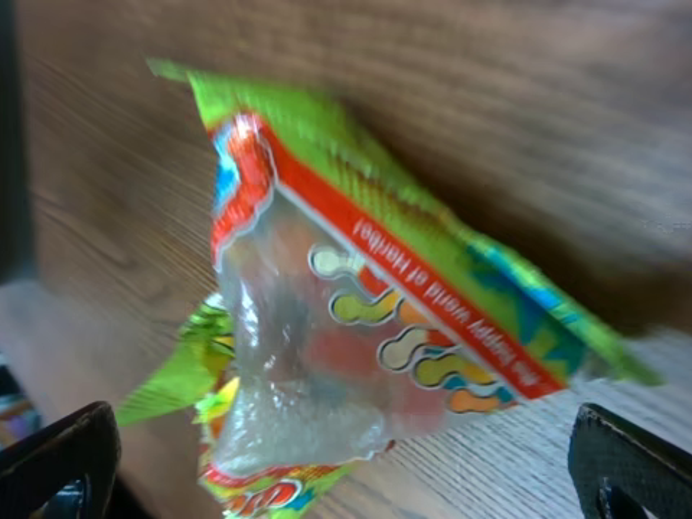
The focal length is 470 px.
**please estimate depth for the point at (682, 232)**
Approximately 106 mm.

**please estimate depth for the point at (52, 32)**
Approximately 281 mm.

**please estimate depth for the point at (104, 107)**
Approximately 259 mm.

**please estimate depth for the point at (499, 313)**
Approximately 105 mm.

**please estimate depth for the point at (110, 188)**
Approximately 275 mm.

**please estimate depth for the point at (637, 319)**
Approximately 116 mm.

